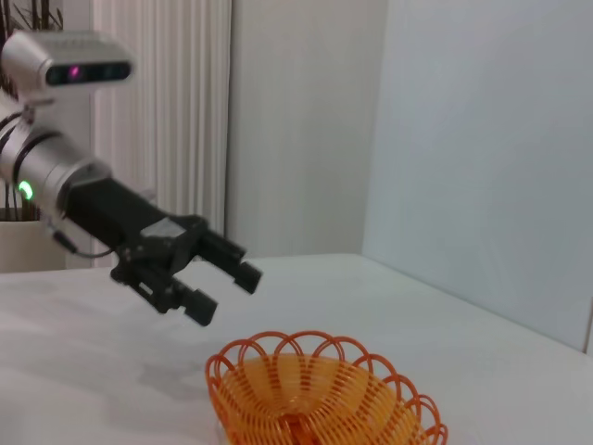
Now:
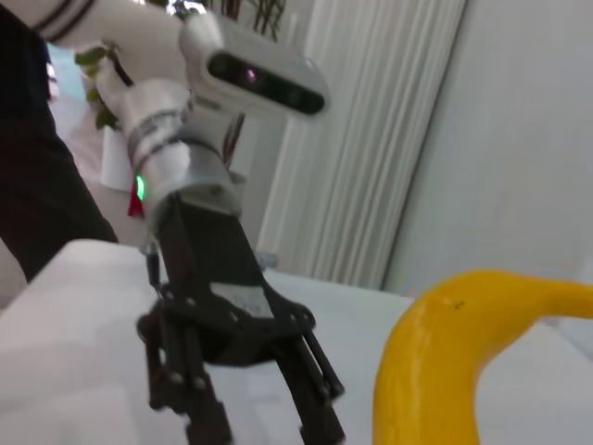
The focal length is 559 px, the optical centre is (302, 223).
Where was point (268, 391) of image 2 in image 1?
[148, 348]
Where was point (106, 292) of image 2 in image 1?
out of view
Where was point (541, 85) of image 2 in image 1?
[312, 76]
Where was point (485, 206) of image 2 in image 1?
[293, 186]
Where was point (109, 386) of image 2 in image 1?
[9, 376]
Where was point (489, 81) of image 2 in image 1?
[271, 79]
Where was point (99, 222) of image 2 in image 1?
out of view
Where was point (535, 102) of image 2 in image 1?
[310, 91]
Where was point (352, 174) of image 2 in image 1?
[170, 185]
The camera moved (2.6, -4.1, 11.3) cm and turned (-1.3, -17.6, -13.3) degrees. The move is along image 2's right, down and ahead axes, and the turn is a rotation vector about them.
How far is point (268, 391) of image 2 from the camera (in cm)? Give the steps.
Same point in image 1: (148, 348)
Lens distortion: small
Without the rotation = (148, 348) rotated by (1.3, 17.6, 13.3) degrees = (300, 312)
Disparity in y = 312 − 391 = -79 px
Pixels from centre = 312 − 223 = 89 px
Depth = (focal length × move down − pixels from centre × move ahead) ÷ disparity = (559 × (-4.1) − 89 × 11.3) ÷ (-79) = (-2291.9 − 1005.7) ÷ (-79) = -3297.6 ÷ (-79) = 41.7 cm
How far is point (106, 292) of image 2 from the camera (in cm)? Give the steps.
Same point in image 1: out of view, so can't triangulate
Depth ≈ 52.1 cm
